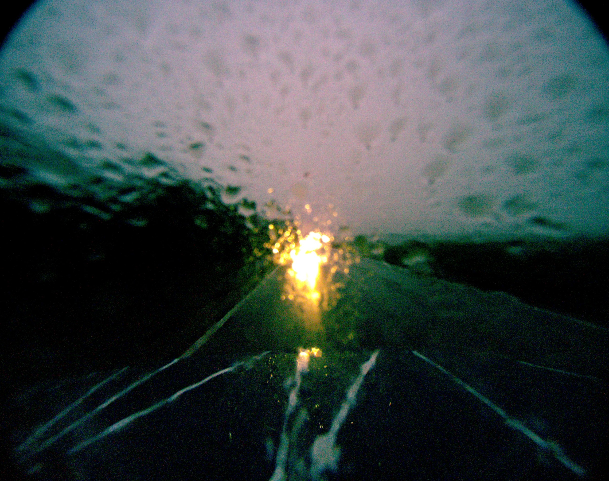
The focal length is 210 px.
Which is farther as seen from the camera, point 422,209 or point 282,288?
point 282,288

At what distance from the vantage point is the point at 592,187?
1.46 metres

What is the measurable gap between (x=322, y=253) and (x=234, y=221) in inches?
444

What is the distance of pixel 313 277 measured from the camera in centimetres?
964

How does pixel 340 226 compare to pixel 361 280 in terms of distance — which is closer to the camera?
pixel 340 226

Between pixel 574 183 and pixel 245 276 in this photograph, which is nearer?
pixel 574 183

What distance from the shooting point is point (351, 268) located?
41.5 feet

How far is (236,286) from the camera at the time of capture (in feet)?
29.2

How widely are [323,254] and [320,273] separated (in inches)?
511

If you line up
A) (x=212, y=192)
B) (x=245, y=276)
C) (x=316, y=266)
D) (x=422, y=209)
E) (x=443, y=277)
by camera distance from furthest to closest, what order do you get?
(x=212, y=192) → (x=316, y=266) → (x=245, y=276) → (x=443, y=277) → (x=422, y=209)

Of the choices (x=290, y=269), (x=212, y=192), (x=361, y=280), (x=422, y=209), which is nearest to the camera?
(x=422, y=209)

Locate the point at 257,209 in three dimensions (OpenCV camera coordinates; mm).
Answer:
(-7953, -5407, 35012)

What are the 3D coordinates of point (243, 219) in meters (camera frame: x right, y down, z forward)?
(-8.25, -3.13, 28.40)

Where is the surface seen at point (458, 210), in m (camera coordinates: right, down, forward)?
(1.55, -0.33, 2.17)

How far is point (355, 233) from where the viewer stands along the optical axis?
2596 mm

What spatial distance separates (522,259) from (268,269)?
93.4 ft

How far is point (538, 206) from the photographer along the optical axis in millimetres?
1865

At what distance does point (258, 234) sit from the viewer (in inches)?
1285

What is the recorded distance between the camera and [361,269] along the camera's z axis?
38.8 feet

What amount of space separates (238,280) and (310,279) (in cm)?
370

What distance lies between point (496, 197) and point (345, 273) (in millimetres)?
8812

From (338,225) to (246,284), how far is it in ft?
24.5

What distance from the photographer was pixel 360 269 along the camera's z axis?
12.0 m
